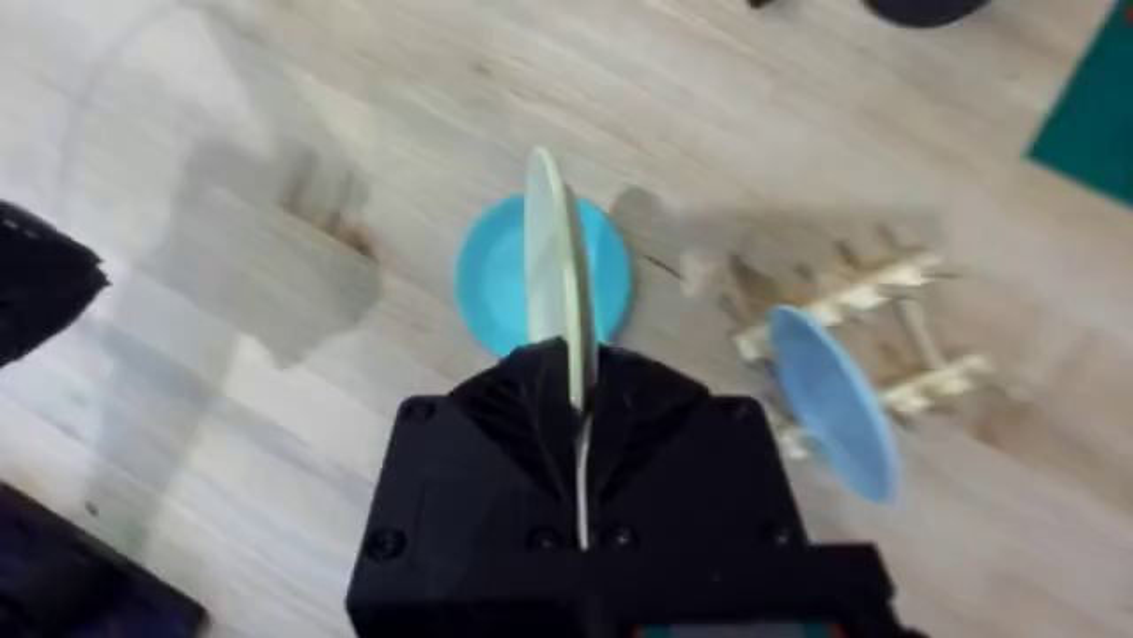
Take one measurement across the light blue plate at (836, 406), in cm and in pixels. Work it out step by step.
Real size: about 10.9 cm
Edge pixels: (777, 309), (891, 499)
Size in the image = sqrt((891 - 777)^2 + (499 - 309)^2) = 222 px
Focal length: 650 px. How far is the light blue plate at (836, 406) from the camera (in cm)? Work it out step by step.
Depth = focal length * real size / size in the image = 650 * 10.9 / 222 = 31.9 cm
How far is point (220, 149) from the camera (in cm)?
44.8
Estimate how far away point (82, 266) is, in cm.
23.0
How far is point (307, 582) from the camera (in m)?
0.46
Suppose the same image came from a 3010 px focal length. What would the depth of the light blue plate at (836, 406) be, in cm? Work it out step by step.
Depth = focal length * real size / size in the image = 3010 * 10.9 / 222 = 147.8 cm
